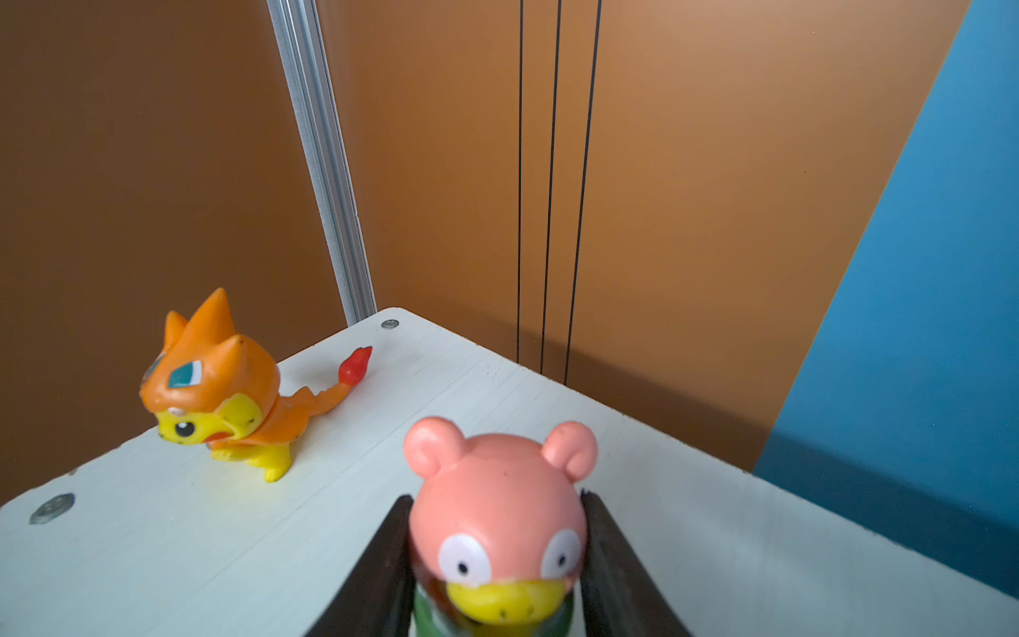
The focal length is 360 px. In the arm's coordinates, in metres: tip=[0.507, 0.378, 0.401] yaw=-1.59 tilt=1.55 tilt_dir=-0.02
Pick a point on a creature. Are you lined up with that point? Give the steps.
Creature: pixel (497, 514)
Where the gripper would land if lowered straight down: (496, 594)
Gap right in the picture ≈ 0.001 m
Gap up in the picture ≈ -0.017 m, after correcting for the viewing angle (in raw pixels, the point is above the landing spot)
Picture right, in the arm's axes = (cos(yaw), sin(yaw)) = (cos(-1.59), sin(-1.59)) = (-0.019, -1.000)
Picture up, in the arm's axes = (-sin(yaw), cos(yaw)) = (1.000, -0.019)
Move = gap right × picture right + gap up × picture up = 0.001 × (-0.019, -1.000) + (-0.017) × (1.000, -0.019) = (-0.017, -0.001) m
New position = tip + move = (0.507, 0.378) + (-0.017, -0.001) = (0.490, 0.377) m
Length of the move = √((-0.017)² + (-0.001)²) = 0.017 m
Lined up (within 0.02 m)? 0.017 < 0.02, so yes
